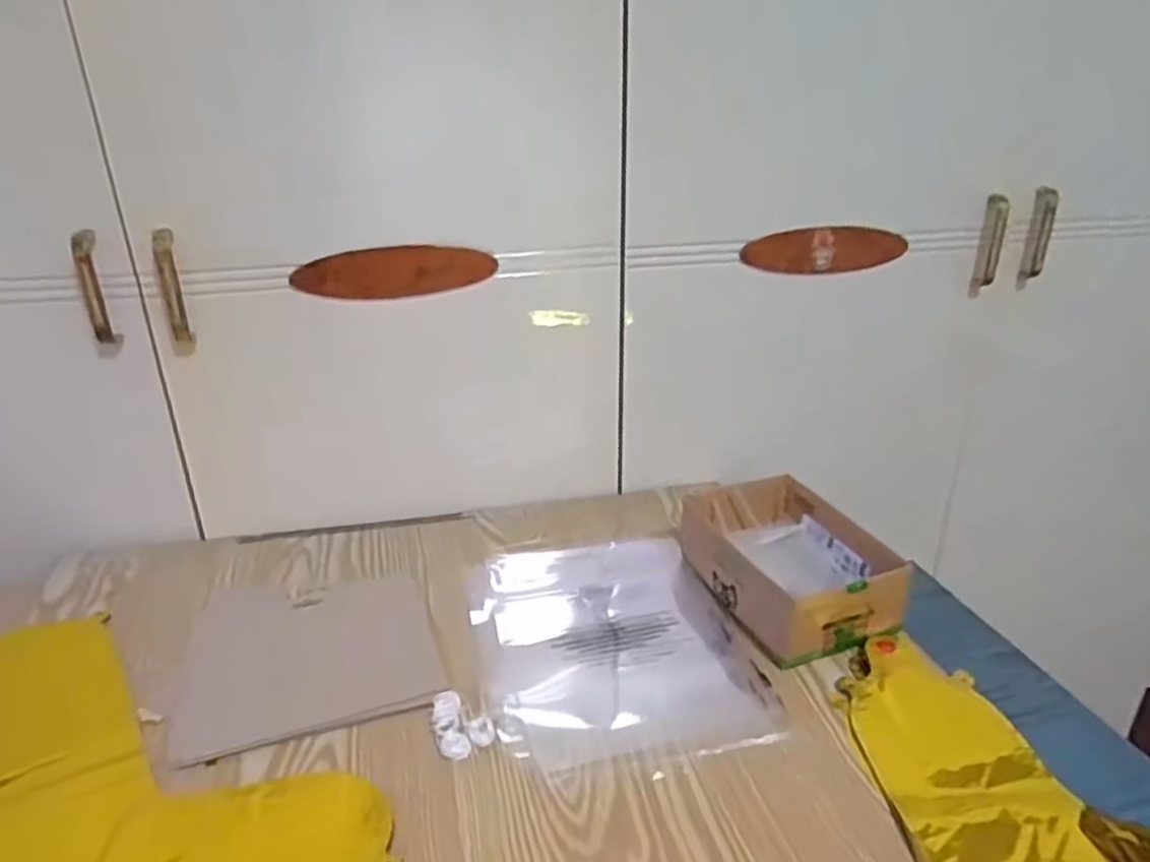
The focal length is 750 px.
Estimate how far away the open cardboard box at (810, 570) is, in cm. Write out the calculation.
Endpoints: (689, 495), (876, 634)
Physical size ≈ 21.1 cm
Apparent size = √((876 - 689)² + (634 - 495)²) = 233 px
Distance from the camera = focal length × physical size / apparent size = 750 × 21.1 / 233 = 67.9 cm
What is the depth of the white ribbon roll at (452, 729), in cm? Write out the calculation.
Endpoints: (441, 692), (458, 760)
Physical size ≈ 5.2 cm
Apparent size = √((458 - 441)² + (760 - 692)²) = 70 px
Distance from the camera = focal length × physical size / apparent size = 750 × 5.2 / 70 = 55.7 cm
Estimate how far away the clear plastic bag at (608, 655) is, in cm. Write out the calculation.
Endpoints: (484, 678), (748, 644)
Physical size ≈ 22.7 cm
Apparent size = √((748 - 484)² + (678 - 644)²) = 266 px
Distance from the camera = focal length × physical size / apparent size = 750 × 22.7 / 266 = 64.0 cm
